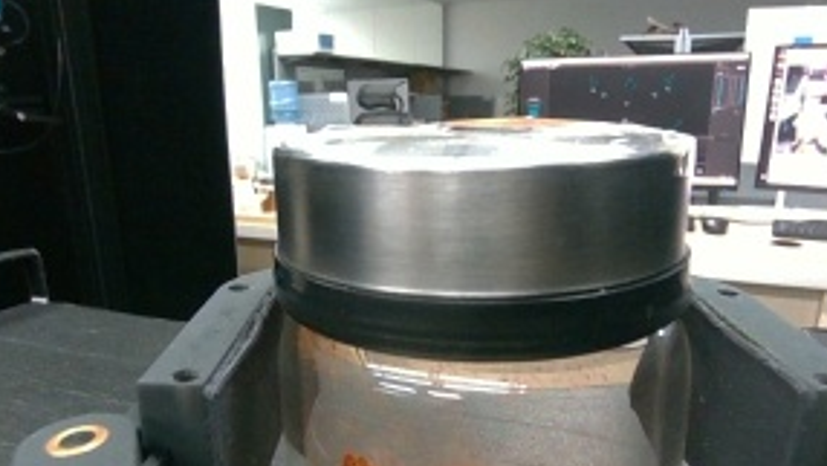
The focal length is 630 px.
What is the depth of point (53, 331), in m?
0.331
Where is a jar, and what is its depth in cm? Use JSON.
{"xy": [481, 259], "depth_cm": 6.7}
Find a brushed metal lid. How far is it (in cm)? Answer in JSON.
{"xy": [516, 215], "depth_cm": 6.6}
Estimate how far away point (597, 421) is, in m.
0.073
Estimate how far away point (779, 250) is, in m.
1.270
